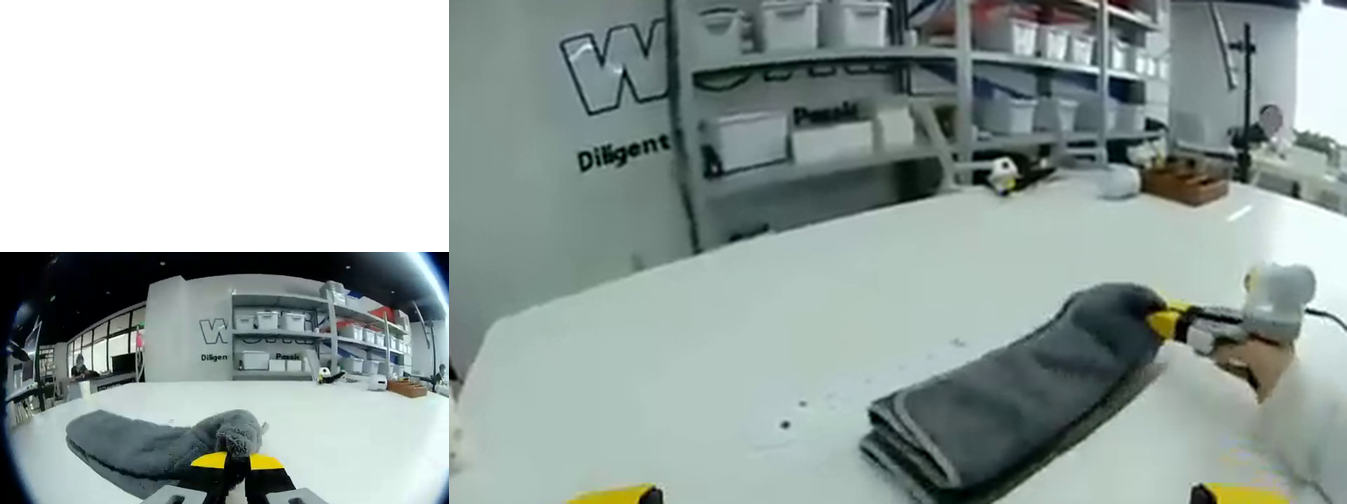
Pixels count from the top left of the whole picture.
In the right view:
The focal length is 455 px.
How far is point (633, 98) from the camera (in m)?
1.871
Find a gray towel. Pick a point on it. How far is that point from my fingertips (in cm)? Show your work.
Where the fingertips would meet: pixel (912, 468), depth ≈ 12.4 cm
Gray towel: pixel (1015, 405), depth ≈ 36.5 cm
Forward = object depth - fingertip depth = 36.5 - 12.4 = 24.1 cm
Right of the fingertips ≈ 8.2 cm
Down from the fingertips ≈ 4.2 cm
Distance = sqrt(forward^2 + right^2 + down^2) = sqrt(24.1^2 + 8.2^2 + 4.2^2) = 25.8 cm
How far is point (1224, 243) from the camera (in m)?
0.839
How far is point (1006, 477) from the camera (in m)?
0.347
